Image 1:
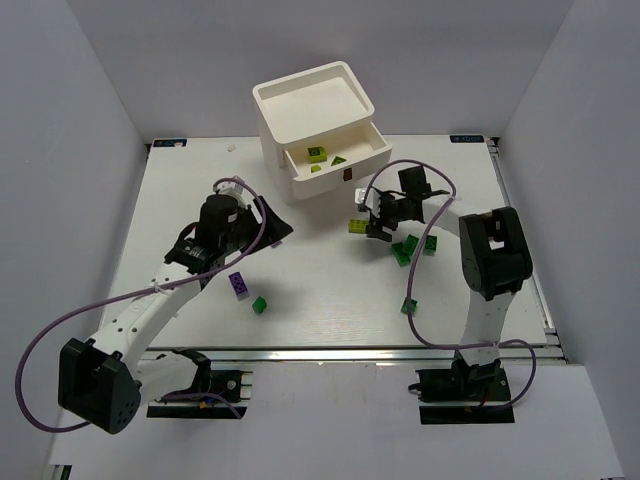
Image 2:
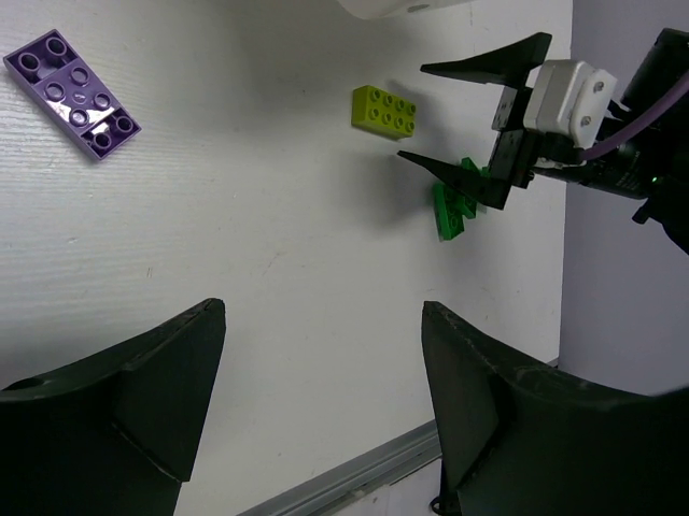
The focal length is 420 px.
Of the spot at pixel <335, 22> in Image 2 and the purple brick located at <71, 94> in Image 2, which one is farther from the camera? The spot at pixel <335, 22> in Image 2 is the farther one.
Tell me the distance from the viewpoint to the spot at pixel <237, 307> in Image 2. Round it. I'd say 32 centimetres.
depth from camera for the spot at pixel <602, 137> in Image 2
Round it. The spot at pixel <602, 137> in Image 2 sits about 31 centimetres away.
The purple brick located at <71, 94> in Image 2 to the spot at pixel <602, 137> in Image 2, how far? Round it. It comes to 35 centimetres.
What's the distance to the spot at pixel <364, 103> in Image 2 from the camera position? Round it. About 37 centimetres.
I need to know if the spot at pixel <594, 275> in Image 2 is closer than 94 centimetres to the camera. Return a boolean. True
